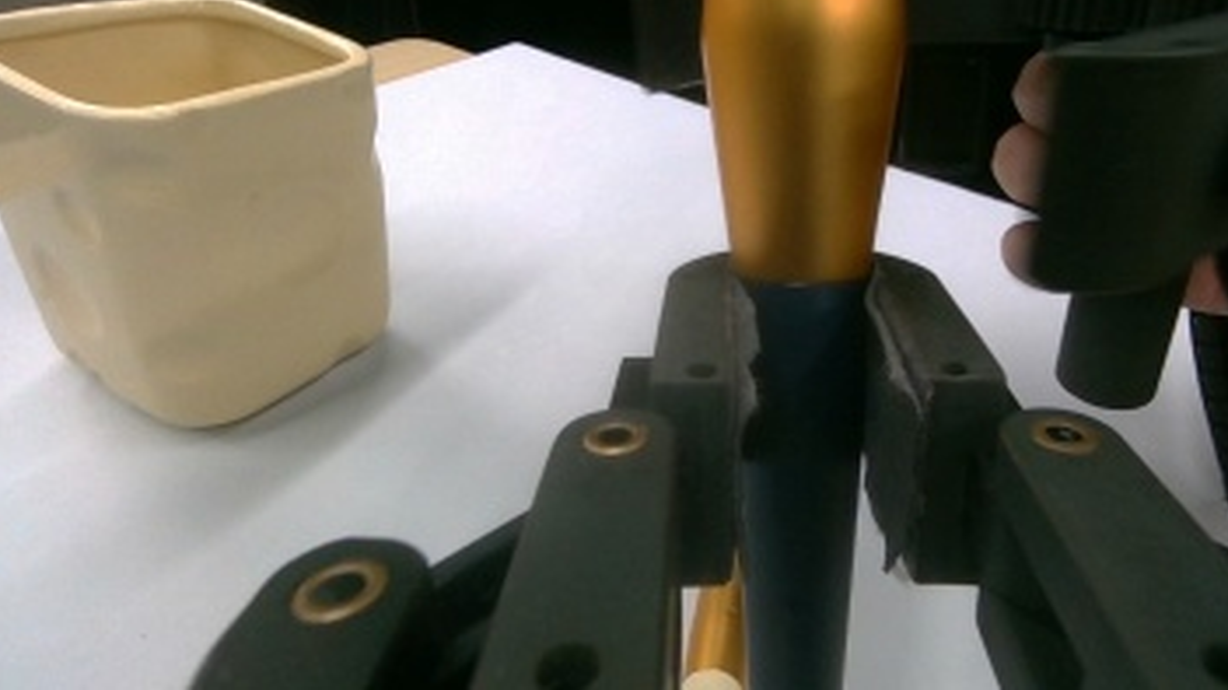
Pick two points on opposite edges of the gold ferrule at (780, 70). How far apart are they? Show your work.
Physical size ≈ 2.0 cm
Edges: (708, 70), (900, 70)
Apparent size = 900 - 708 = 192 px
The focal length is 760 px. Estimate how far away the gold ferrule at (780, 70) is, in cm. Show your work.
Depth = focal length × physical size / apparent size = 760 × 2.0 / 192 = 7.9 cm
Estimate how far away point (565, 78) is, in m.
0.537
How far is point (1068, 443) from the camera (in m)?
0.060
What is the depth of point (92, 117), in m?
0.176
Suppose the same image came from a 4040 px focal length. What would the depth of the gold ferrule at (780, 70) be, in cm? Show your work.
Depth = focal length × physical size / apparent size = 4040 × 2.0 / 192 = 42.1 cm
